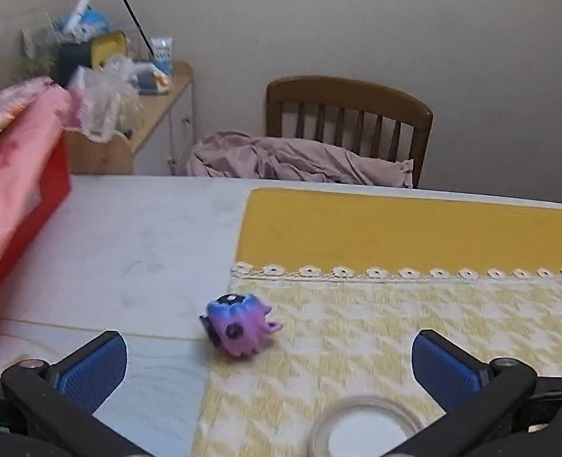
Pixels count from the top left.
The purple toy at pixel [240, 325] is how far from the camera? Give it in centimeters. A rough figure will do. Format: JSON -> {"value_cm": 32}
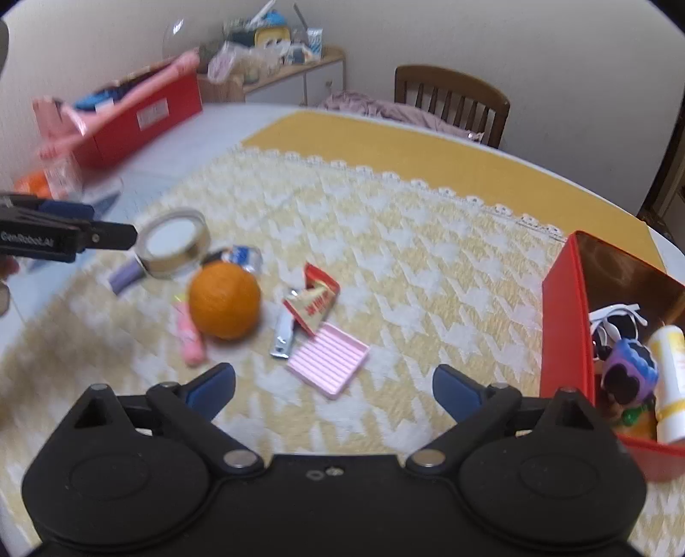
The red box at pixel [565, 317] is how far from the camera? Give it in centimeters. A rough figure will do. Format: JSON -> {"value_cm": 19}
